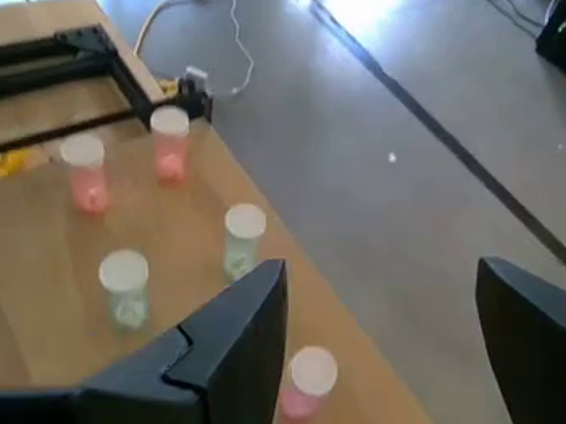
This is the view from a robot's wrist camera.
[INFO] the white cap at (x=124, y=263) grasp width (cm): 2.6
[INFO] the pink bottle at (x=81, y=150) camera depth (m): 0.345
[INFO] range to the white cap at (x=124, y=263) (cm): 30.0
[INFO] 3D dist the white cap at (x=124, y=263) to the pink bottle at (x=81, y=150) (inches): 3.7
